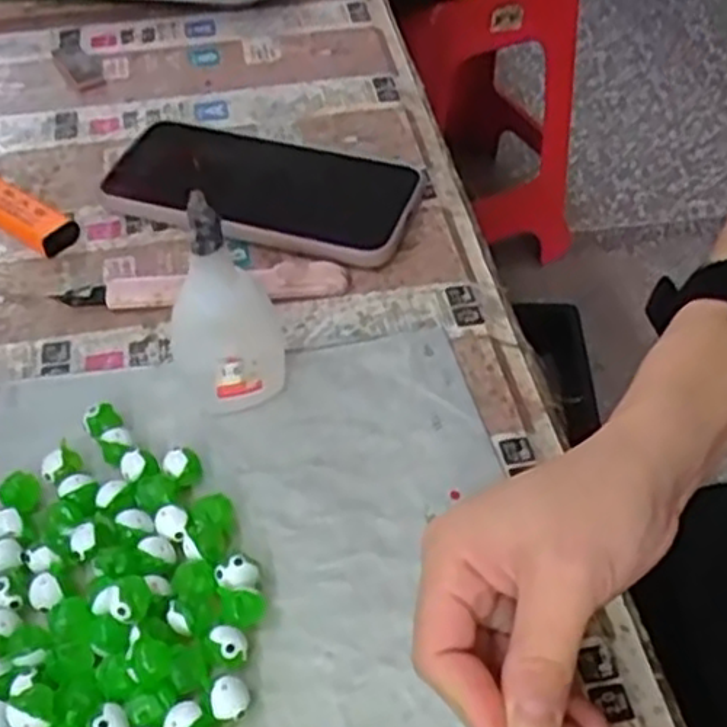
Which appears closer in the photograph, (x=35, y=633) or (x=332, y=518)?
(x=35, y=633)

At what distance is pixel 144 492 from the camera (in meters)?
0.338

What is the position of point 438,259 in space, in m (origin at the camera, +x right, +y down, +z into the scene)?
(0.038, -0.052, 0.452)

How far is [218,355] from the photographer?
1.177 feet

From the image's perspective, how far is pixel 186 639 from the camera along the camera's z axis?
0.300m

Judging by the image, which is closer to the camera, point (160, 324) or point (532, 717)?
point (532, 717)

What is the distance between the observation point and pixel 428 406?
381 mm

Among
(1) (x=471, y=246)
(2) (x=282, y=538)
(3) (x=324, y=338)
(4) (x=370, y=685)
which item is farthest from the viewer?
(1) (x=471, y=246)

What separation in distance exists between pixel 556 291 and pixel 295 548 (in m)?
1.365

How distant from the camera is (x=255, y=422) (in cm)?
37.8

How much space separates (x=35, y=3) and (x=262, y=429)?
415mm

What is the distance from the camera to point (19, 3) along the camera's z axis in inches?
24.70

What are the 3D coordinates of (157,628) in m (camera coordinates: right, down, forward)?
(-0.071, 0.092, 0.300)

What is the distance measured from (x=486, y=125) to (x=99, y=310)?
1.537 m

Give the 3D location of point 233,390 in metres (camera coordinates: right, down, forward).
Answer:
(-0.055, 0.012, 0.374)

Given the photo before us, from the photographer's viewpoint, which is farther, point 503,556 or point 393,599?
point 393,599

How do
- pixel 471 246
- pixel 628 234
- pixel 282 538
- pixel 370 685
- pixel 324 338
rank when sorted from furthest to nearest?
pixel 628 234
pixel 471 246
pixel 324 338
pixel 282 538
pixel 370 685

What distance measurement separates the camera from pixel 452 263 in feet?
1.483

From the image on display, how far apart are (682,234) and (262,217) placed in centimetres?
145.2

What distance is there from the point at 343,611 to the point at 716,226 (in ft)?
5.407

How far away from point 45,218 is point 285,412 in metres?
0.181

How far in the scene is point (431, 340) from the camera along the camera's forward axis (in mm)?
408

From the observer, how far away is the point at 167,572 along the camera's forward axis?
32.1 cm
